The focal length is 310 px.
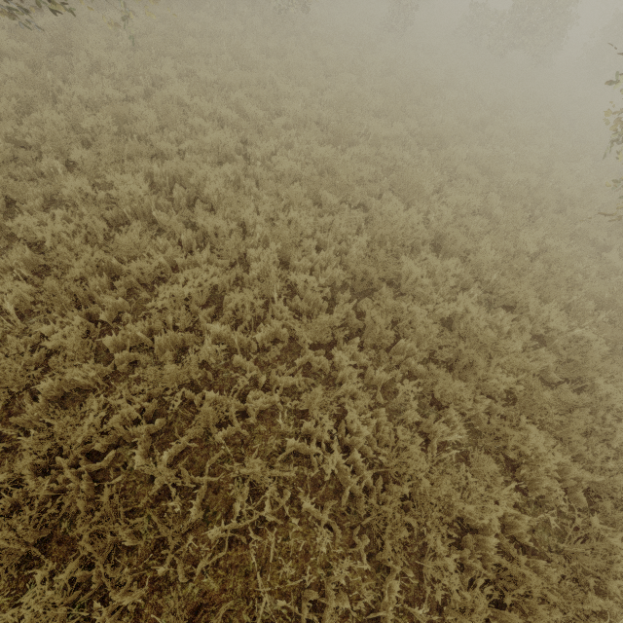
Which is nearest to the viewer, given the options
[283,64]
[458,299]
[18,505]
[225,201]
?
[18,505]

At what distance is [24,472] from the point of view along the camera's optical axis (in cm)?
289

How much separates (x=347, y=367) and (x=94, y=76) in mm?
9219

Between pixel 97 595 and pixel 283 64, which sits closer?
pixel 97 595

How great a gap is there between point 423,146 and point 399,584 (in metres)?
10.0

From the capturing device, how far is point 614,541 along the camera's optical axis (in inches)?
132

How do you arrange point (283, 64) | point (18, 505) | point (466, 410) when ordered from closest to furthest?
1. point (18, 505)
2. point (466, 410)
3. point (283, 64)

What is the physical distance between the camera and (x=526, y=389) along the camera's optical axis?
490 centimetres

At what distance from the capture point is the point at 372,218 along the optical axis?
22.9ft

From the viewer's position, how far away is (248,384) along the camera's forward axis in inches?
151

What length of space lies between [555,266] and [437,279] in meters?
2.52

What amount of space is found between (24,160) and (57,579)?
6.45 metres

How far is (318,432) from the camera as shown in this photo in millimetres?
3645

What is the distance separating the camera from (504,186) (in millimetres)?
8141

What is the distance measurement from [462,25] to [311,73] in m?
15.2

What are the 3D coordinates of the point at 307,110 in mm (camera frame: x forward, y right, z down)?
(8250, -116, -5324)

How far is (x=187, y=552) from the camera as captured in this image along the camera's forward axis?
304 centimetres

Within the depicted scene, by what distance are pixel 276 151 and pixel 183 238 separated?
4029 millimetres

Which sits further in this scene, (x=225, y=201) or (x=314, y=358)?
(x=225, y=201)

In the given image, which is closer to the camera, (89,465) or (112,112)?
(89,465)

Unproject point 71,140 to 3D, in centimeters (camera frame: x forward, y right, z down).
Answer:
(596, -459, -327)

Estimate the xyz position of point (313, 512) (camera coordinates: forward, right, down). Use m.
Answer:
(3.35, 0.03, 2.16)
